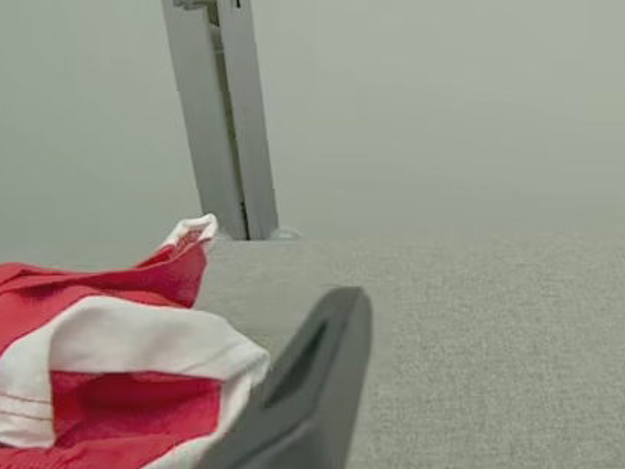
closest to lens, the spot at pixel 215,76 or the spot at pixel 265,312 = the spot at pixel 265,312
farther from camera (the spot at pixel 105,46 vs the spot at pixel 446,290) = the spot at pixel 105,46
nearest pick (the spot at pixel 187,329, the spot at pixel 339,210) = the spot at pixel 187,329
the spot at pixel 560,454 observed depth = 28 centimeters
